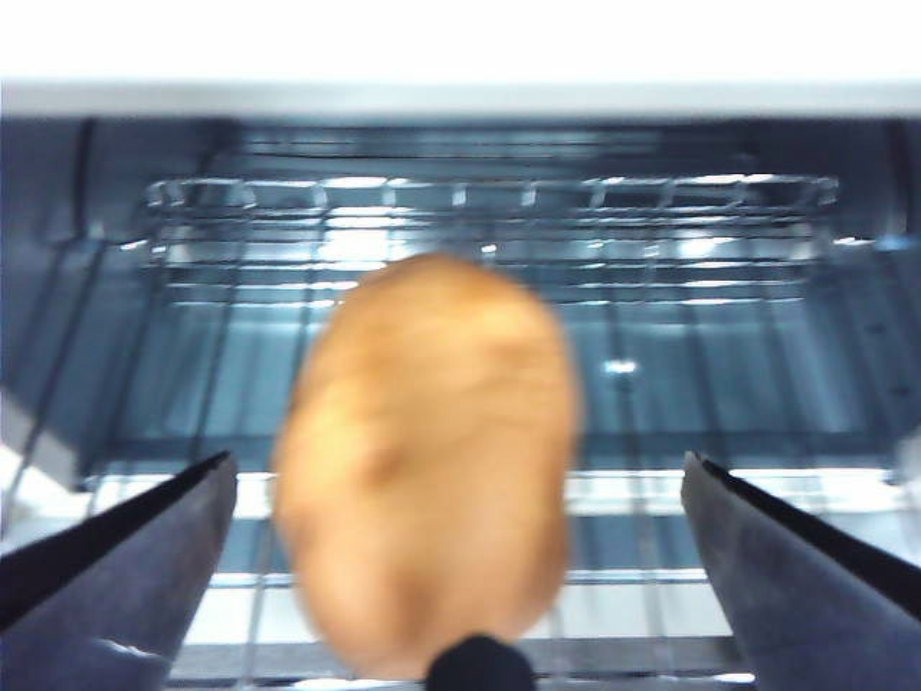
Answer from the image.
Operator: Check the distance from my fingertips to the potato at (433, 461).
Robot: 8 mm.
